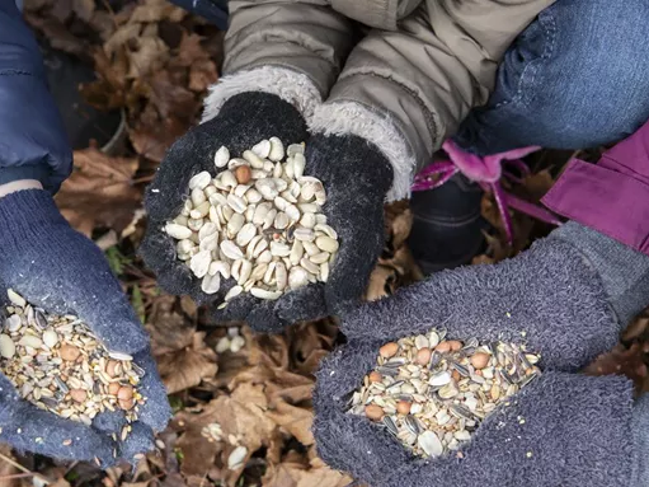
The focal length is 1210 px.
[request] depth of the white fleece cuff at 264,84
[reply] 28.5 in
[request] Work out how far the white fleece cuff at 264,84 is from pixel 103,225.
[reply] 8.4 in
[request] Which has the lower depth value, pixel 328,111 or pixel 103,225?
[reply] pixel 328,111
